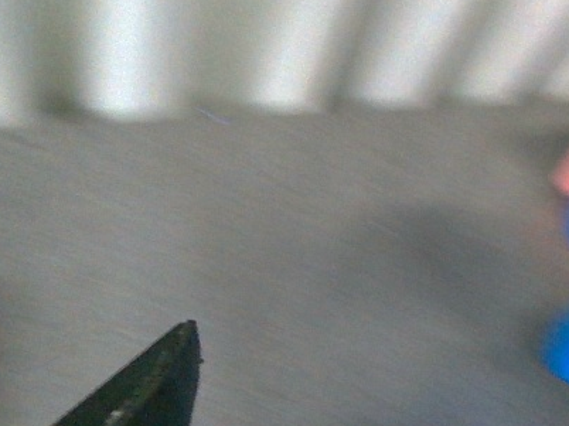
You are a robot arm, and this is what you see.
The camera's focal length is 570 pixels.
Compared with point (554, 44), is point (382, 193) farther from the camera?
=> no
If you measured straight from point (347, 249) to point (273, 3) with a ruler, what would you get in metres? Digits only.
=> 0.241
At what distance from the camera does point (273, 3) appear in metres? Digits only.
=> 0.539
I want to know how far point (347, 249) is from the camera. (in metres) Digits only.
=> 0.526
